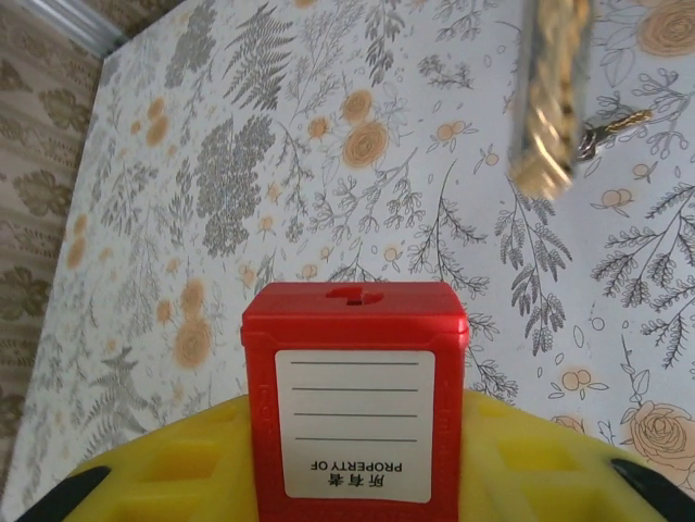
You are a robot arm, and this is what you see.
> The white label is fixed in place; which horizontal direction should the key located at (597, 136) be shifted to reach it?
left
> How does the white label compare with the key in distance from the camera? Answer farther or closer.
closer
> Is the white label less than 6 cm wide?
Yep
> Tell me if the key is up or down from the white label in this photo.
up
